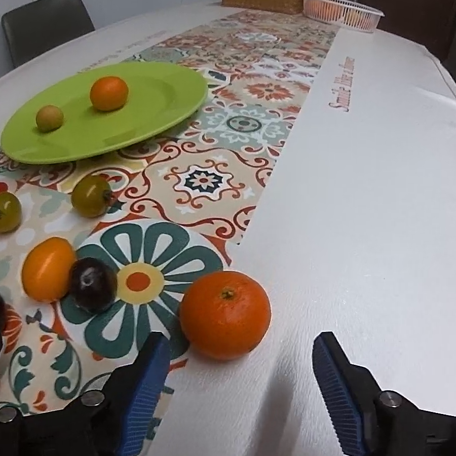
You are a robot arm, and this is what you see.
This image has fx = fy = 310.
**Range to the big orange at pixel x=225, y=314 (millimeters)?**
The camera sees the big orange at pixel x=225, y=314 at a depth of 125mm.

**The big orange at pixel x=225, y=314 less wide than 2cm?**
no

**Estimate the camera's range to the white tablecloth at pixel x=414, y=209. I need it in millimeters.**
The white tablecloth at pixel x=414, y=209 lies at roughly 218mm from the camera.

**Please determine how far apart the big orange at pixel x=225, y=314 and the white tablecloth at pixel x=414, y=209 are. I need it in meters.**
The big orange at pixel x=225, y=314 and the white tablecloth at pixel x=414, y=209 sit about 0.180m from each other.

